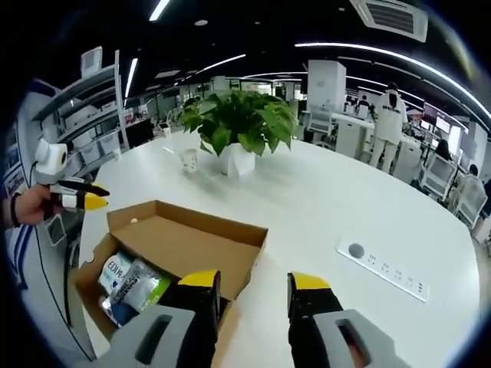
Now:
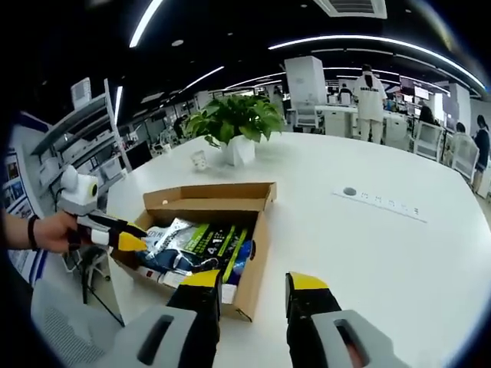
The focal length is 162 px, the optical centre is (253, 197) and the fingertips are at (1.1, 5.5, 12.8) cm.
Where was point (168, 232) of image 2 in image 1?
[129, 273]
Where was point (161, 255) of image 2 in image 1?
[117, 309]
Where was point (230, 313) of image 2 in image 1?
out of view
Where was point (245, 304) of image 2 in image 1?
out of view
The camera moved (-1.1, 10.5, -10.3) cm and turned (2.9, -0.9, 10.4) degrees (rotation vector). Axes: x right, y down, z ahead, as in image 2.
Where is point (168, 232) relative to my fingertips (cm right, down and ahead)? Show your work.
In image 1: (129, 273)
Lens distortion: too large to triangulate
Estimated depth ~ 28.4 cm
Right of the camera ~ -16.9 cm
Down from the camera ~ 6.9 cm
Offset = (right, down, depth) - fingertips = (-16.9, 6.9, 28.4) - (1.1, 5.5, 12.8) = (-18.0, 1.4, 15.6) cm
If I closed now, would that point be between the fingertips? no
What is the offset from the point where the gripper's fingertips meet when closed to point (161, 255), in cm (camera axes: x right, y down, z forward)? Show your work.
In image 1: (117, 309)
Lens distortion: too large to triangulate
Estimated depth ~ 22.8 cm
Right of the camera ~ -15.5 cm
Down from the camera ~ 9.7 cm
Offset = (right, down, depth) - fingertips = (-15.5, 9.7, 22.8) - (1.1, 5.5, 12.8) = (-16.6, 4.2, 10.0) cm
If I closed now, would that point be between the fingertips? no
